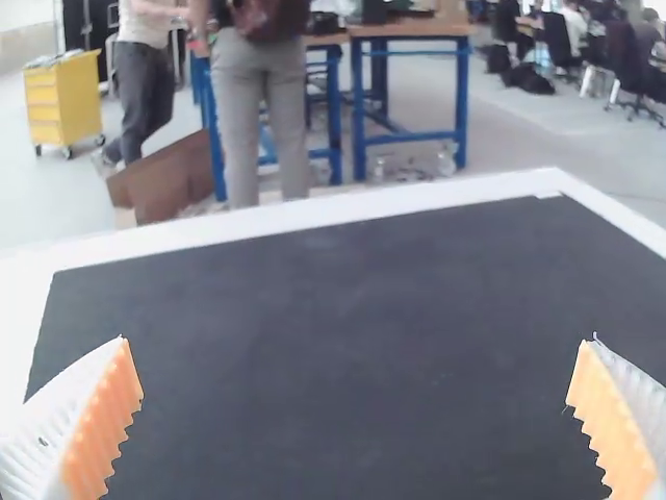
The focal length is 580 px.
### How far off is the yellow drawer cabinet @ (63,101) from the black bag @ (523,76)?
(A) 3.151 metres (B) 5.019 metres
(B)

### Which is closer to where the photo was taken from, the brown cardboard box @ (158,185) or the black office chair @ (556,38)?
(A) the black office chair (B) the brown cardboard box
(B)

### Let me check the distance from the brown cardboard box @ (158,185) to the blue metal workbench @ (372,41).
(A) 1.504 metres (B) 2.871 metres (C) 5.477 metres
(A)

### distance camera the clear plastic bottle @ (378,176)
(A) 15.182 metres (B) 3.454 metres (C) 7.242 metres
(B)

